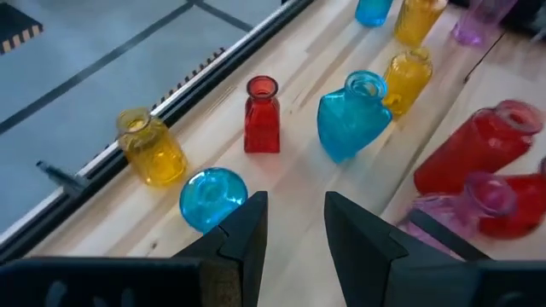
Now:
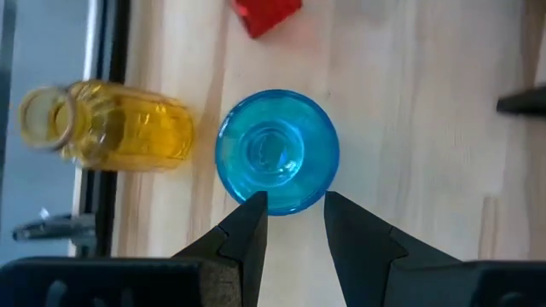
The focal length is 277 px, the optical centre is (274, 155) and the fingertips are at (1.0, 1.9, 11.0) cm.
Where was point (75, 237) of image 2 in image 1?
[68, 184]
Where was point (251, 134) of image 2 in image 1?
[208, 184]
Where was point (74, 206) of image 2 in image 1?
[82, 170]
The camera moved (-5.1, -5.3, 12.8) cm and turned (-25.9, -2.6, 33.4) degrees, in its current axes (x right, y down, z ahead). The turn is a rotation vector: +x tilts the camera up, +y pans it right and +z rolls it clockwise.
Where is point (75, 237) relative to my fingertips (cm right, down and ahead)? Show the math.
Match in image 1: (68, 184)
Lens distortion: small
With the camera's turn undone = (68, 184) rotated by (25.9, 2.6, -33.4) degrees = (105, 166)
Shift in y = 166 - 237 = -71 px
Pixels from centre = 166 - 155 = 11 px
Depth = (focal length * move down - pixels from centre * move ahead) / shift = (277 * (-5.3) - 11 * 12.8) / (-71) = (-1468.1 - 140.8) / (-71) = -1608.9 / (-71) = 22.7 cm
Right of the camera ~ -16.6 cm
Down from the camera ~ 6.8 cm
Offset = (right, down, depth) - fingertips = (-16.6, 6.8, 22.7) - (1.0, 1.9, 11.0) = (-17.6, 4.9, 11.7) cm
Is that point where the fingertips would close? no
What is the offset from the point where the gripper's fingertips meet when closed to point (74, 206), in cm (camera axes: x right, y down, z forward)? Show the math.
Match in image 1: (82, 170)
Lens distortion: small
With the camera's turn undone = (82, 170) rotated by (25.9, 2.6, -33.4) degrees = (105, 149)
Shift in y = 149 - 206 = -57 px
Pixels from centre = 149 - 155 = -6 px
Depth = (focal length * move down - pixels from centre * move ahead) / shift = (277 * (-5.3) - (-6) * 12.8) / (-57) = (-1468.1 - (-76.8)) / (-57) = -1391.3 / (-57) = 24.4 cm
Right of the camera ~ -17.9 cm
Down from the camera ~ 4.6 cm
Offset = (right, down, depth) - fingertips = (-17.9, 4.6, 24.4) - (1.0, 1.9, 11.0) = (-18.9, 2.7, 13.4) cm
Is that point where the fingertips would close? no
